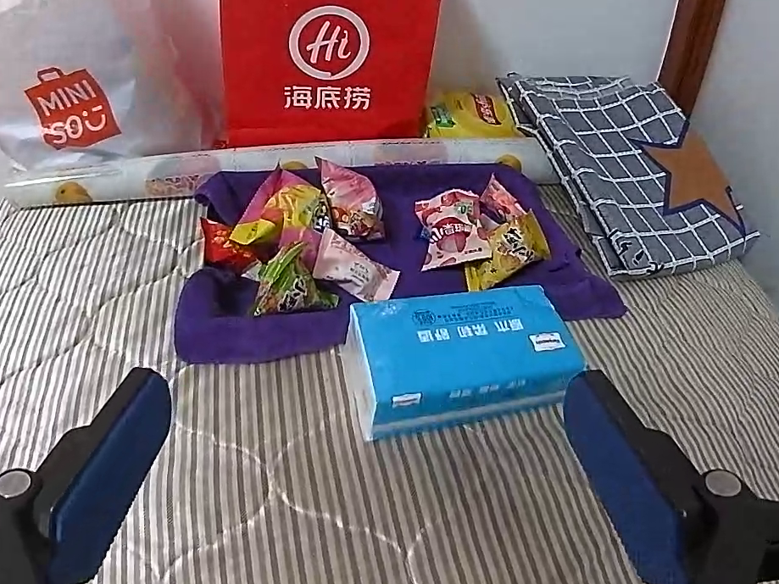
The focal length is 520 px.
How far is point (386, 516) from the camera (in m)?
0.30
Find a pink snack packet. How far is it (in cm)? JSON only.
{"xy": [341, 264], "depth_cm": 43.8}
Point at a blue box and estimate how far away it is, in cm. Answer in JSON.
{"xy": [425, 363], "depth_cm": 32.9}
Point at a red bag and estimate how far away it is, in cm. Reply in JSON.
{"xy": [326, 11], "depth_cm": 50.2}
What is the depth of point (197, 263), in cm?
47.3
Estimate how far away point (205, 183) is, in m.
0.51
